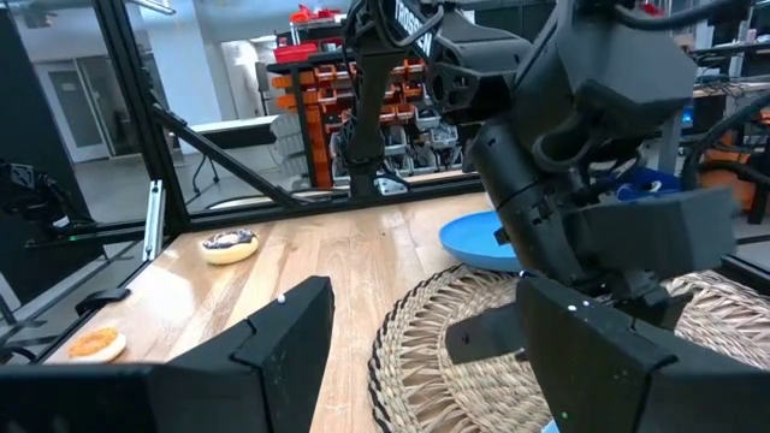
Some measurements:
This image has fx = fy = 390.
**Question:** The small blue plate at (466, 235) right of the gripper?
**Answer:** yes

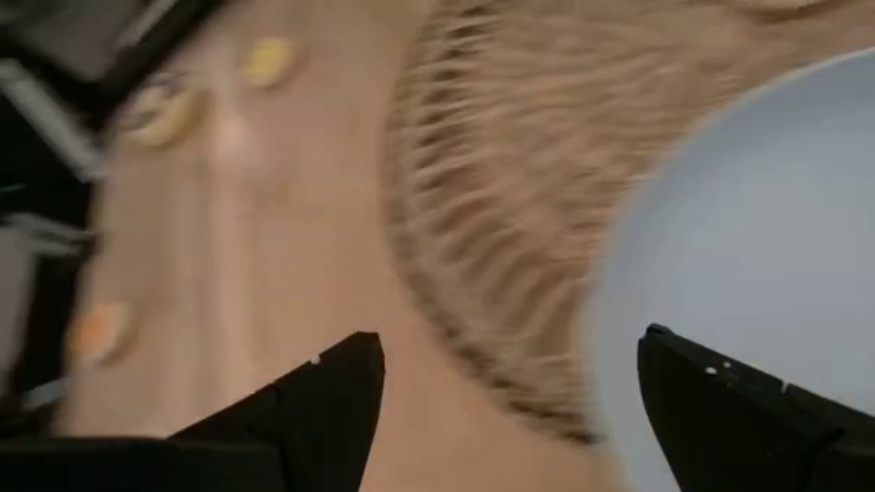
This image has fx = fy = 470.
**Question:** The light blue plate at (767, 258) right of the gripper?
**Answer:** yes

